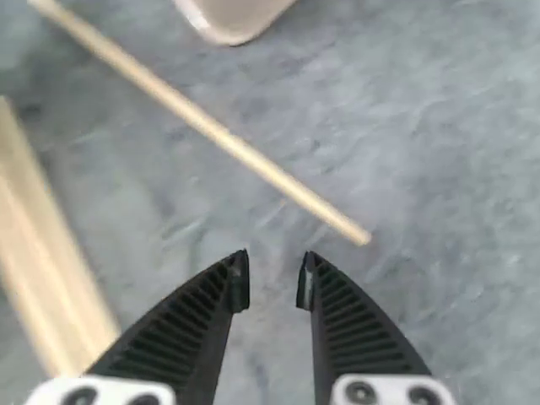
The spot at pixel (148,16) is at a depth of 19 cm.
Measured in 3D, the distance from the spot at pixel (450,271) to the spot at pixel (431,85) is 11 cm.
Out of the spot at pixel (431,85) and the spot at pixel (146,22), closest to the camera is the spot at pixel (146,22).
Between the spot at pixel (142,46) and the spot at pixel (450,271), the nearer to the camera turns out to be the spot at pixel (142,46).
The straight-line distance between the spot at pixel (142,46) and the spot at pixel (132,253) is 10 cm.
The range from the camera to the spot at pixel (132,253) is 19 cm.
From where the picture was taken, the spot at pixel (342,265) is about 21 cm away.
